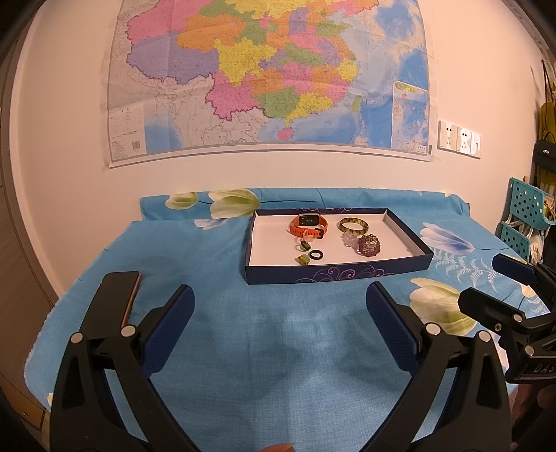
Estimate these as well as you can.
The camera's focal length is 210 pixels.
quick check: the point at <153, 273> or the point at <134, 130> closer to cam?

The point at <153, 273>

Give the depth of the point at <132, 169> relative to the camera.

Roughly 47.0 cm

Tell me if the point at <205, 197> is nearer to the camera than 90 cm. Write 1 for yes and 0 for no.

1

Is the distance from the camera to the point at <348, 249> greater than the distance to the point at <347, 365>? Write 1 for yes and 0 for no.

1

Depth reading at the point at <259, 49>?

Roughly 36.3 cm

